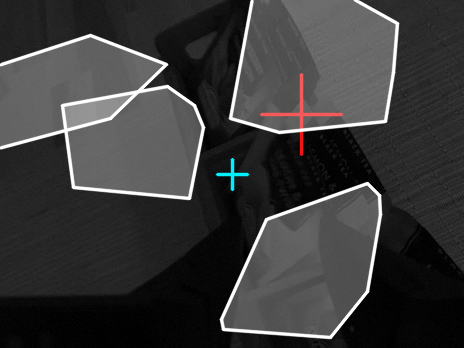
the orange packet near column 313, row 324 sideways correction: right: 14 millimetres
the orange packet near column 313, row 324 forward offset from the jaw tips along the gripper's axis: 9 millimetres
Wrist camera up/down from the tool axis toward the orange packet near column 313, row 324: down
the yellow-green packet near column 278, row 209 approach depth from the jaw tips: 34 millimetres
